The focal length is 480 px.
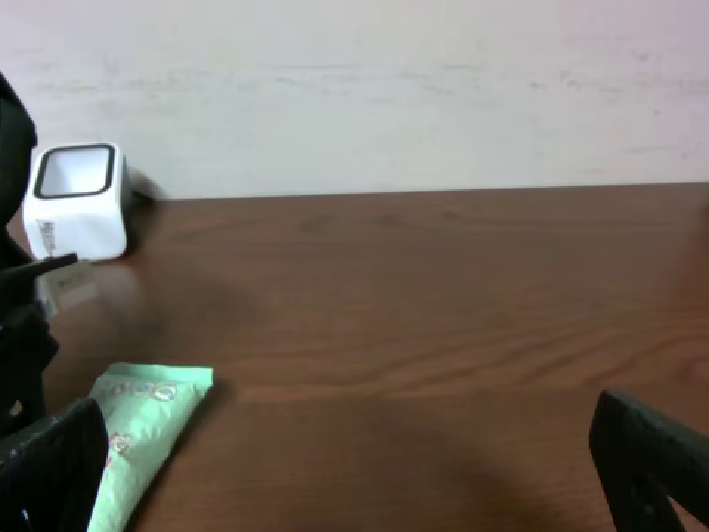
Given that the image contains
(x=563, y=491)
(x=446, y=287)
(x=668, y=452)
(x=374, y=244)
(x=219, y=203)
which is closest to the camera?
(x=668, y=452)

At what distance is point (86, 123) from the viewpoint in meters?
0.55

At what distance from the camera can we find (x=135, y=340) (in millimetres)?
366

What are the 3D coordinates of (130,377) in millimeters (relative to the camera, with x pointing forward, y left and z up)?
(297, 141, -70)

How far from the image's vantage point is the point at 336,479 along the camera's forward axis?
0.26 m

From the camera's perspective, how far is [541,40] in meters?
0.54

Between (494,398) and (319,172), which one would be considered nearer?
(494,398)

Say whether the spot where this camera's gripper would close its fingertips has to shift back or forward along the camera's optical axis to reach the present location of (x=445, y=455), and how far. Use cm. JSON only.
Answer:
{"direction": "forward", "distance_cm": 18.2}

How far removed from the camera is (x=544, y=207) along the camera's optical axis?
22.49 inches

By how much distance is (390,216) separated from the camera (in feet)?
1.81

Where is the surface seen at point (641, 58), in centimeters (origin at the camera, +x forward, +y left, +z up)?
(56.1, -33.5, 24.2)

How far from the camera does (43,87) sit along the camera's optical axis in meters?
0.52

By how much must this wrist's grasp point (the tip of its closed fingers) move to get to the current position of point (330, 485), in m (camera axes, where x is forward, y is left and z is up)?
(0.166, 0.011, -0.085)

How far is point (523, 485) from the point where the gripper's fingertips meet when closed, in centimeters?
20.9

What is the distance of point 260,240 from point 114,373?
0.23 meters

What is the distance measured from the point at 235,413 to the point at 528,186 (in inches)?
19.17

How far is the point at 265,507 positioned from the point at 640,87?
2.015 feet

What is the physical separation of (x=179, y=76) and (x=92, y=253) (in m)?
0.22

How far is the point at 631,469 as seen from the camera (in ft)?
0.28

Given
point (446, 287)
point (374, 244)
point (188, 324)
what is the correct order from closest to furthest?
point (188, 324)
point (446, 287)
point (374, 244)

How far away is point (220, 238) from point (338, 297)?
6.67 inches

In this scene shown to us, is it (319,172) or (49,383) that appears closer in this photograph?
(49,383)

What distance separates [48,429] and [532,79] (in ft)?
1.98

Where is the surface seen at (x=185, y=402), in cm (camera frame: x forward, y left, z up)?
(28.0, 10.0, -8.1)

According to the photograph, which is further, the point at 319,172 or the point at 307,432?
the point at 319,172

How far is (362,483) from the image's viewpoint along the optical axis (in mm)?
261

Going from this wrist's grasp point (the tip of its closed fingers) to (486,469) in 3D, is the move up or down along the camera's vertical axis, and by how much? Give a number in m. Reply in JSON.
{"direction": "down", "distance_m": 0.079}
